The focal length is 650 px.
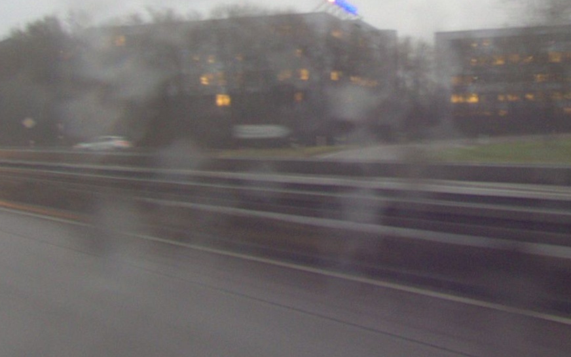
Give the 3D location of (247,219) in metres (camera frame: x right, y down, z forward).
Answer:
(-0.60, 0.68, 11.69)

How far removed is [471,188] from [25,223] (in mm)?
8916

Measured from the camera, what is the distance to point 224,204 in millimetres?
10077

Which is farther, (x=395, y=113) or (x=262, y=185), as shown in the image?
(x=395, y=113)

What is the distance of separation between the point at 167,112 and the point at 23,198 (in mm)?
52413

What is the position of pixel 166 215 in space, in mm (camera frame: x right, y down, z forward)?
(-2138, 639, 12793)

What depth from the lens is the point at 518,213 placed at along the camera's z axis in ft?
20.2

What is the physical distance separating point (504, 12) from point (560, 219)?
42523 mm

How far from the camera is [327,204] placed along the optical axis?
329 inches

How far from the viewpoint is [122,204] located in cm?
1495

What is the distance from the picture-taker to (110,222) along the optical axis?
485 inches

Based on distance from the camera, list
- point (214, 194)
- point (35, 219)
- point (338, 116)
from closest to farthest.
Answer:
1. point (214, 194)
2. point (35, 219)
3. point (338, 116)

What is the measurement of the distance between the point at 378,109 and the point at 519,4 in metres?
27.7

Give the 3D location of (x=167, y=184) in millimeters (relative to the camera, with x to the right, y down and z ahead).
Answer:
(-1917, 71, 11518)

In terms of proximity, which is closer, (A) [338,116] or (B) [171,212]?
(B) [171,212]

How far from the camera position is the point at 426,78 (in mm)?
71571

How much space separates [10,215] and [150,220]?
429cm

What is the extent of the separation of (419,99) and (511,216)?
68.9 m

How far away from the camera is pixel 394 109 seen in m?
71.9

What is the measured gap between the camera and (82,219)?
516 inches

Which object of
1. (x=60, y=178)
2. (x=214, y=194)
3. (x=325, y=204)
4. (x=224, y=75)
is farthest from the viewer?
(x=224, y=75)

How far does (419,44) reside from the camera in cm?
7481

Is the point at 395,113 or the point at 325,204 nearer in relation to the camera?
the point at 325,204
